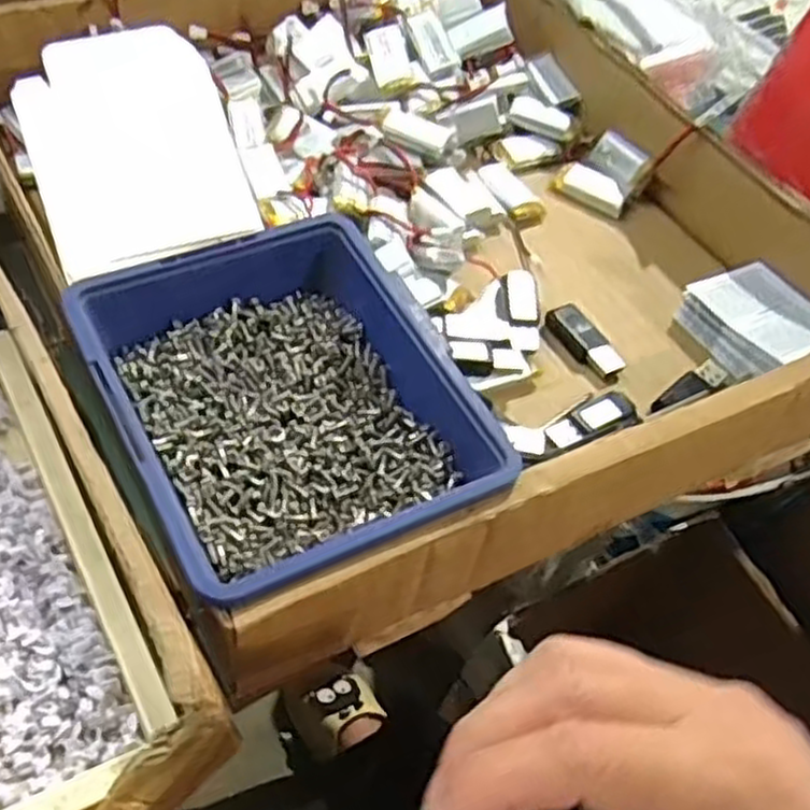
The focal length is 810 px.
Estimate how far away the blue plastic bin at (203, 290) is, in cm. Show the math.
Edge pixels: (217, 243), (356, 556)
Actual size ≈ 13.0 cm
Size in pixels = √((356 − 217)² + (556 − 243)²) = 342 px
Distance = focal length × actual size / size in pixels = 810 × 13.0 / 342 = 30.8 cm
